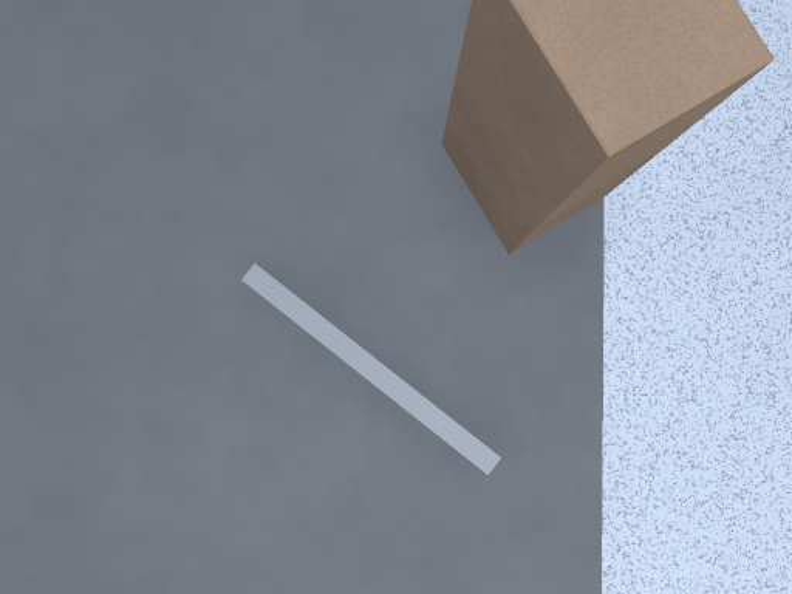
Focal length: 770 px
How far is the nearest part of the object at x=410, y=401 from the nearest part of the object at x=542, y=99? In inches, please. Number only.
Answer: 3.6
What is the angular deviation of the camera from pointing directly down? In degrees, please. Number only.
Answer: 5
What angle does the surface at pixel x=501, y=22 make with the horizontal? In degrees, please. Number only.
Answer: 90
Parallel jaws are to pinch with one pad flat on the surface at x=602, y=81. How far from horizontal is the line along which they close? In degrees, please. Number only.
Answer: 90
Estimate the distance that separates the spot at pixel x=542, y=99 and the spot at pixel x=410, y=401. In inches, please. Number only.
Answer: 8.1
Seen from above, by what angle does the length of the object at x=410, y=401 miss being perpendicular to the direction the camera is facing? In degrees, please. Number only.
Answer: 38
